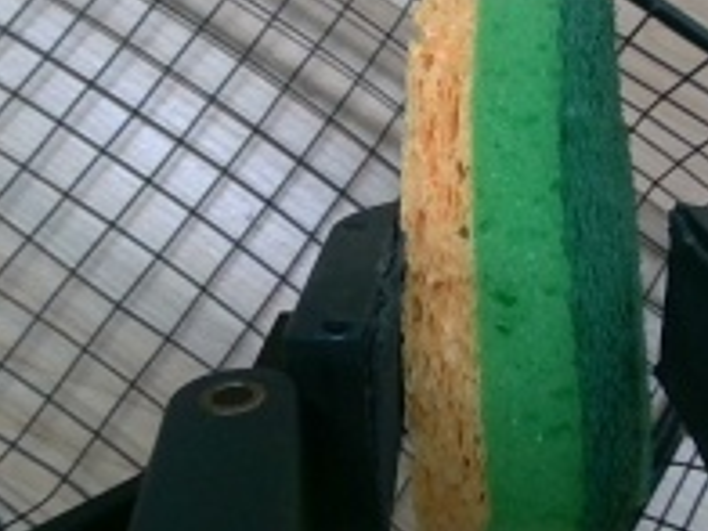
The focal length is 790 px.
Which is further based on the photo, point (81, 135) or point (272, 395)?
point (81, 135)

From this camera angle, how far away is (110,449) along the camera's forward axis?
185 millimetres

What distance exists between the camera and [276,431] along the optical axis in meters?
0.07

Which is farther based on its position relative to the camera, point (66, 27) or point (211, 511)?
point (66, 27)

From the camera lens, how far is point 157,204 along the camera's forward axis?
195 millimetres

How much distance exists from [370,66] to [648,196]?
7.8 centimetres

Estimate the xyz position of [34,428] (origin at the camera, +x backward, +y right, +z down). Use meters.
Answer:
(-0.187, -0.069, 0.035)

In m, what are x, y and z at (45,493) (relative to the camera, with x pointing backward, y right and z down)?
(-0.184, -0.066, 0.049)

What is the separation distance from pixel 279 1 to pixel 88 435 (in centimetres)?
11.3

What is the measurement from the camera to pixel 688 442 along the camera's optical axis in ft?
0.58

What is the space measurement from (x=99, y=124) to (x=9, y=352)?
0.185ft

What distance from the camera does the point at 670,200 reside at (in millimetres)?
190

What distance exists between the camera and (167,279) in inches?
7.53

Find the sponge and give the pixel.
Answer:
[518, 254]

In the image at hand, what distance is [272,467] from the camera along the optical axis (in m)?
0.06

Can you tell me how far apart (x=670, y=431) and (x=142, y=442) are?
12.0 cm

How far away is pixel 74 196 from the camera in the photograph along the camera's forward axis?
19.6cm
